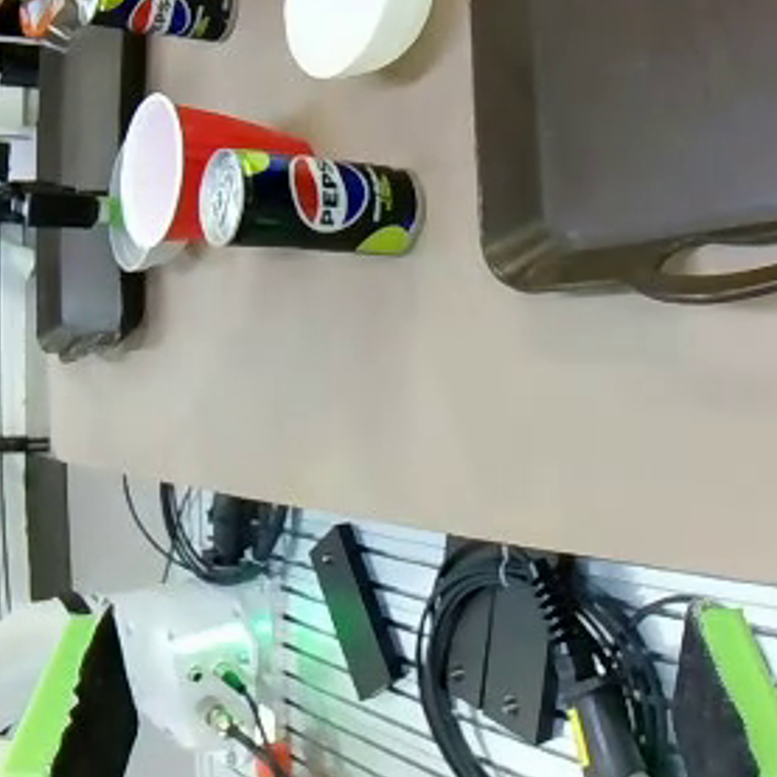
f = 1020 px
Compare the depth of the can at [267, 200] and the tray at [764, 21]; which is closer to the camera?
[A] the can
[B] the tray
B
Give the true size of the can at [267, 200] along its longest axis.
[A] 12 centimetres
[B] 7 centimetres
A
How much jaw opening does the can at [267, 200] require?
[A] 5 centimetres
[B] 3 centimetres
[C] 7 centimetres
A
